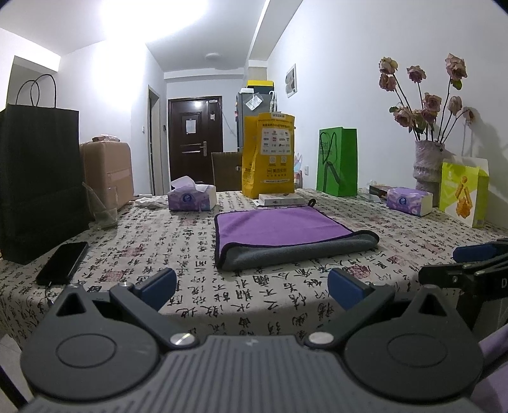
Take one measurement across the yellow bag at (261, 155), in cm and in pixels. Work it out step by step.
Actual span ≈ 19.3 cm
Opposite edges: (242, 155), (294, 155)
Apparent span = 294 - 242 = 52 px
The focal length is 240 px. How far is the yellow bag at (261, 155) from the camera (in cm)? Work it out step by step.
Distance from the camera = focal length * actual span / apparent span = 240 * 19.3 / 52 = 89.1 cm
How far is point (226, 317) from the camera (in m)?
0.250
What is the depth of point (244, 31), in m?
2.739
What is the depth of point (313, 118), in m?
2.027
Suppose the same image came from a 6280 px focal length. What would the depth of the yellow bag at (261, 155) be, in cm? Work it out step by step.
Distance from the camera = focal length * actual span / apparent span = 6280 * 19.3 / 52 = 2330.8 cm
